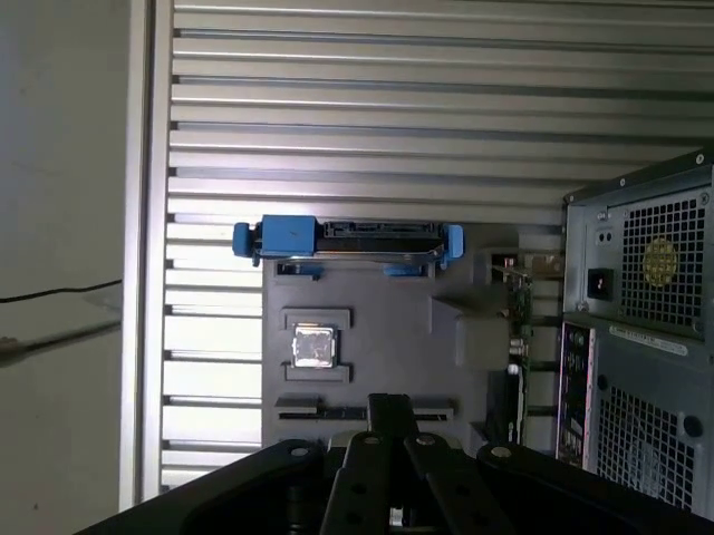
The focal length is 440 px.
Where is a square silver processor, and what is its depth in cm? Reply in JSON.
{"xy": [314, 340], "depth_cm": 36.0}
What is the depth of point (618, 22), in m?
0.37
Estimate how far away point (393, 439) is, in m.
0.12
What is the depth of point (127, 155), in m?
0.38
